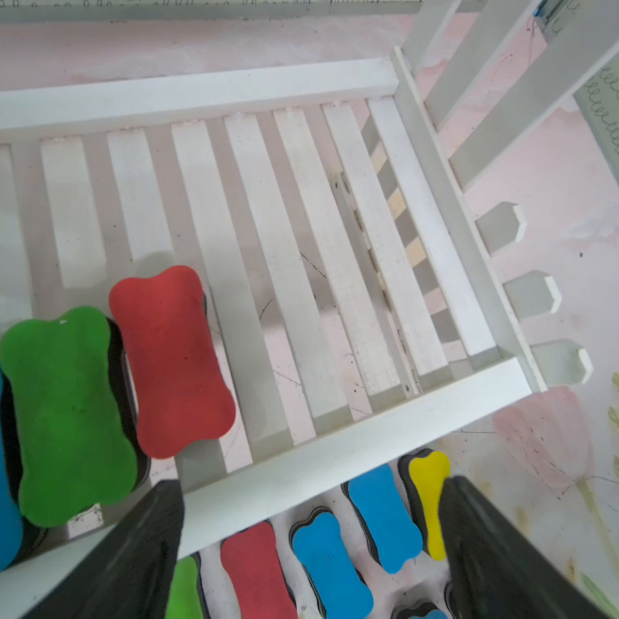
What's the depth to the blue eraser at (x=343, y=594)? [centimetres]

24.9 cm

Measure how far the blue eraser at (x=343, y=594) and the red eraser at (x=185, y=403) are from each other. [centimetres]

20.8 cm

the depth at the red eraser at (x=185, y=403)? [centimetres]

13.8 cm

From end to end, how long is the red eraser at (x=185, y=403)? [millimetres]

66 mm

